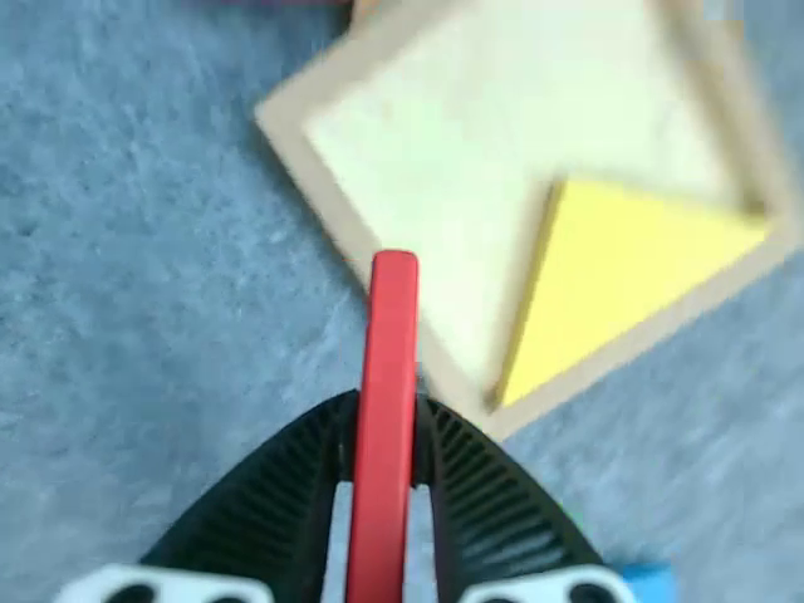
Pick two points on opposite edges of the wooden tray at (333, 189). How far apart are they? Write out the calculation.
True size: about 12.9 cm
Edges: (354, 273), (740, 23)
Size in the image = sqrt((740 - 354)^2 + (273 - 23)^2) = 460 px
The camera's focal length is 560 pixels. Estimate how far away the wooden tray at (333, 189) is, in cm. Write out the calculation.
Distance from the camera = focal length * true size / size in the image = 560 * 12.9 / 460 = 15.7 cm
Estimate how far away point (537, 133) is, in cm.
16.0
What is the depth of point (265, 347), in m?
0.174
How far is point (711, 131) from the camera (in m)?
0.160
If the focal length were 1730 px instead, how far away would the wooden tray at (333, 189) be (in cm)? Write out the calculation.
Distance from the camera = focal length * true size / size in the image = 1730 * 12.9 / 460 = 48.5 cm
